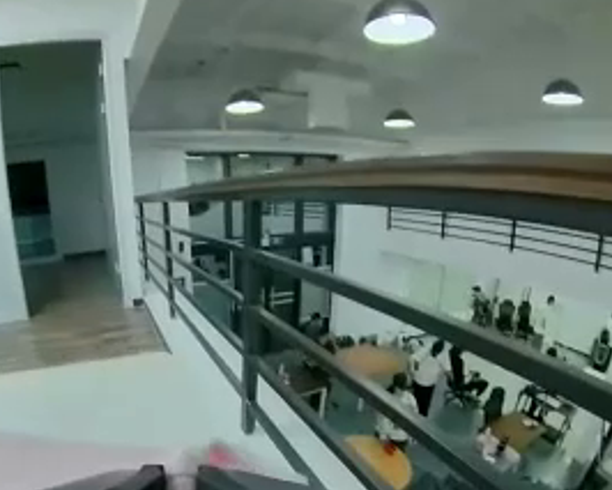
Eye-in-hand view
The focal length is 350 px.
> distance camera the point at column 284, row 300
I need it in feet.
23.3 feet
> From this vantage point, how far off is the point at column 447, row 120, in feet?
21.2 feet
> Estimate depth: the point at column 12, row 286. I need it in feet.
6.9 feet
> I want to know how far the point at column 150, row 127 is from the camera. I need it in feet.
16.3 feet
